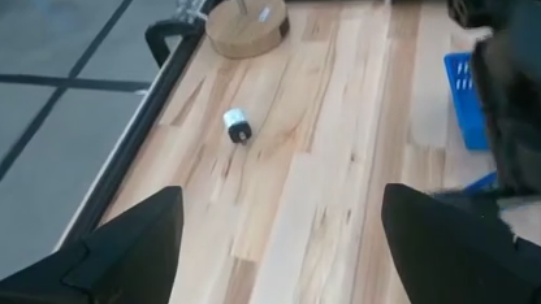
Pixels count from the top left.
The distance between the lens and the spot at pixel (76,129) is 205 centimeters.
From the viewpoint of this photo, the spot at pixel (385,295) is 42 centimeters away.
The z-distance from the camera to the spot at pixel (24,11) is 302 centimeters.
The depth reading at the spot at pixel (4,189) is 190 centimeters.
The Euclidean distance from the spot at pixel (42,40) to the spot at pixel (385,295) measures 292 centimeters.
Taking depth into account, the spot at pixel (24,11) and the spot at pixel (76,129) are 162 centimeters apart.
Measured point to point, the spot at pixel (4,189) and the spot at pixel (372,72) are 192 centimeters apart.
